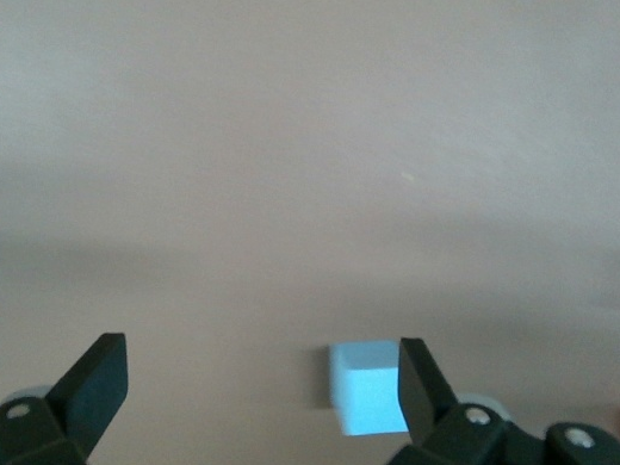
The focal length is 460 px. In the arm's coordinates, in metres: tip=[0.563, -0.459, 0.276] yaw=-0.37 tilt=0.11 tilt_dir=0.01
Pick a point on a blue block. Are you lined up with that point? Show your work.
Blue block: pixel (364, 367)
Where the gripper would land: (252, 244)
Offset right in the picture ≈ 0.090 m
Offset up in the picture ≈ -0.100 m
Picture right, in the arm's axes = (cos(yaw), sin(yaw)) = (cos(-0.37), sin(-0.37)) = (0.932, -0.362)
Picture up, in the arm's axes = (-sin(yaw), cos(yaw)) = (0.362, 0.932)
Move = offset right × picture right + offset up × picture up = 0.090 × (0.932, -0.362) + (-0.100) × (0.362, 0.932) = (0.048, -0.126) m
Target = tip + move = (0.563, -0.459) + (0.048, -0.126) = (0.611, -0.585) m
Distance to move = √(0.048² + (-0.126)²) = 0.135 m
Lined up (within 0.02 m)? 0.135 ≥ 0.02, so no
